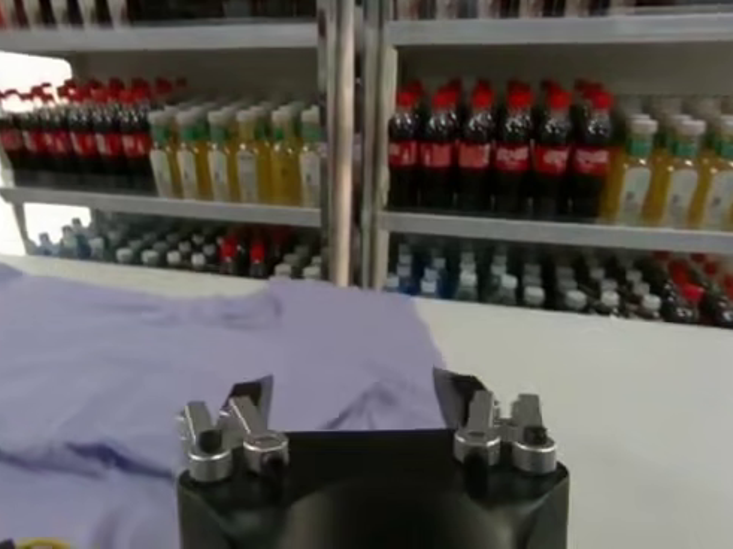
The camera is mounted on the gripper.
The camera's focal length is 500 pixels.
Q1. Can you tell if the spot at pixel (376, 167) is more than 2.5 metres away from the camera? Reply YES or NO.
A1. NO

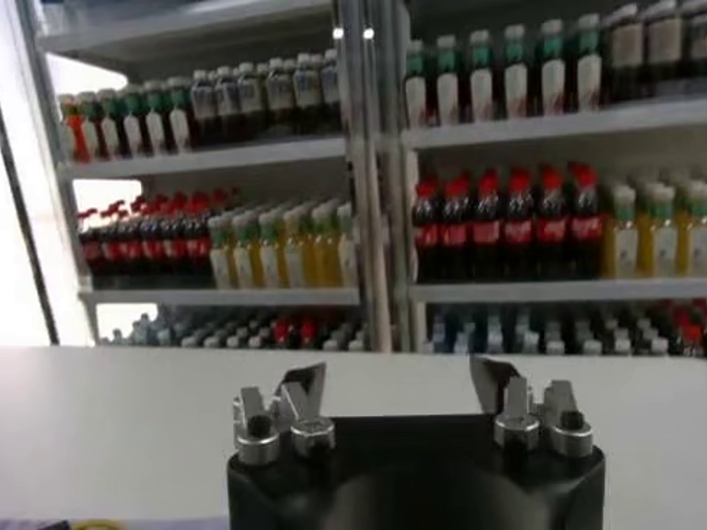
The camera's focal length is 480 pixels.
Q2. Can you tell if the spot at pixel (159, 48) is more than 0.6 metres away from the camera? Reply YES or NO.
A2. YES

